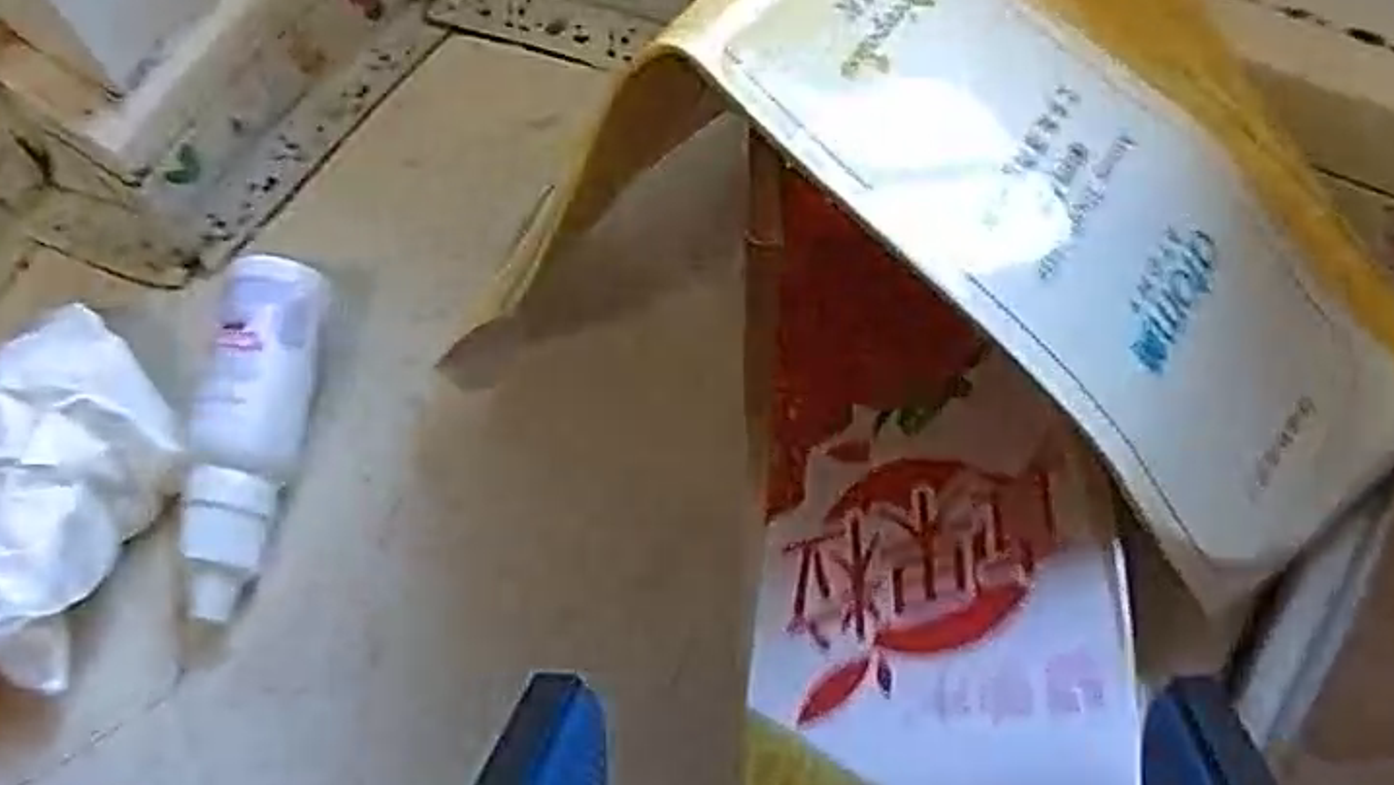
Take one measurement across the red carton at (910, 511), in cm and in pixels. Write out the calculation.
True size ≈ 4.8 cm
Endpoints: (762, 509), (1113, 515)
Apparent size = √((1113 − 762)² + (515 − 509)²) = 351 px
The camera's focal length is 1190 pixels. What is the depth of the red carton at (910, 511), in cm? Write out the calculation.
Distance from the camera = focal length × true size / apparent size = 1190 × 4.8 / 351 = 16.3 cm
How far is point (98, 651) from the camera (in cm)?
21.2
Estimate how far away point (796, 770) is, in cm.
14.5
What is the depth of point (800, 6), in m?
0.14
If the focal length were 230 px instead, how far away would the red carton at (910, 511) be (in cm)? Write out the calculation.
Distance from the camera = focal length × true size / apparent size = 230 × 4.8 / 351 = 3.1 cm
